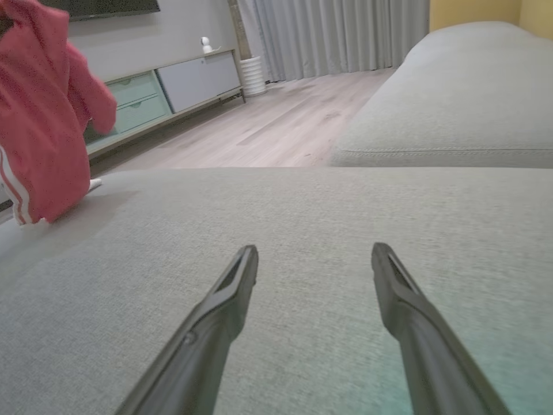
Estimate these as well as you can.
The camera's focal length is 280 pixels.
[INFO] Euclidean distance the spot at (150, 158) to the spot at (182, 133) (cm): 50
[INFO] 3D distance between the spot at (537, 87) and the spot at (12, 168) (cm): 73
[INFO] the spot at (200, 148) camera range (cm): 197
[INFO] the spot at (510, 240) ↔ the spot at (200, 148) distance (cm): 197
